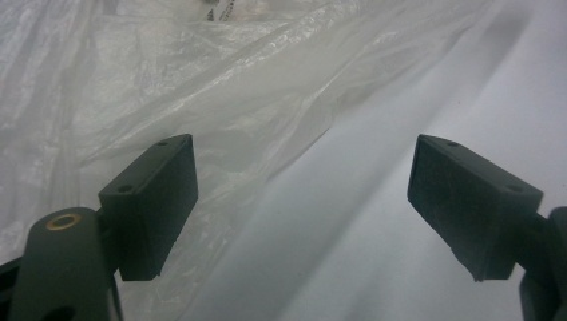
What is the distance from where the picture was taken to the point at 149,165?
0.272 ft

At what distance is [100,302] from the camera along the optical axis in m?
0.049

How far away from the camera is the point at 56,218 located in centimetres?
6.9

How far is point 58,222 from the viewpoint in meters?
0.068

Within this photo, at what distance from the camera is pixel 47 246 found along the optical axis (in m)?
0.059

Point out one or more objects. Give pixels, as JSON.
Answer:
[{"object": "plastic bag", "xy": [201, 86]}]

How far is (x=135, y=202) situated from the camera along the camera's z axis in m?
0.069

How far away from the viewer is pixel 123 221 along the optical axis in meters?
0.071

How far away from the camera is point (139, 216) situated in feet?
0.233
